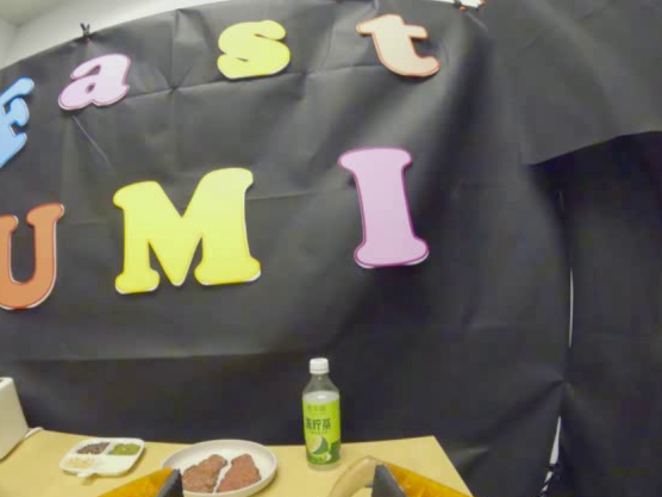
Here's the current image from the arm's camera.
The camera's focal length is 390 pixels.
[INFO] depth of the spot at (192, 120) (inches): 34.2
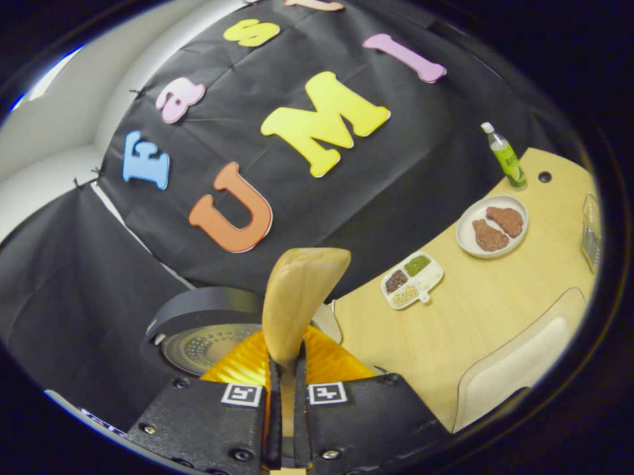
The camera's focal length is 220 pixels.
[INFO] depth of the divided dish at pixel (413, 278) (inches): 20.7
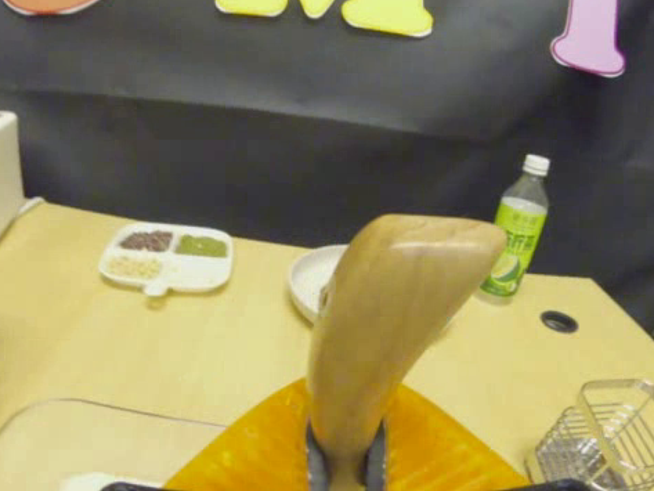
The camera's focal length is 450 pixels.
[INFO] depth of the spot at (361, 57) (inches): 24.6
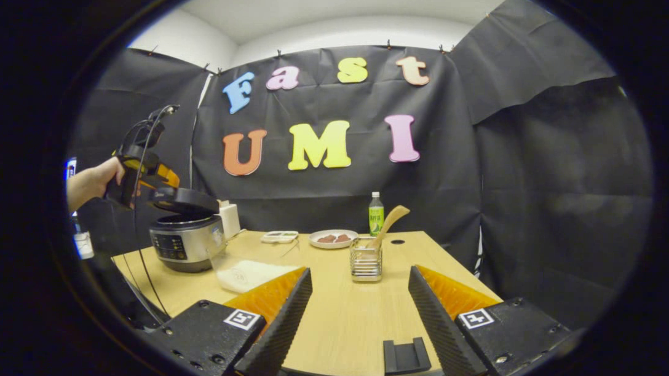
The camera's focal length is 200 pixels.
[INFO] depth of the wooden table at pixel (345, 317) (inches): 11.4
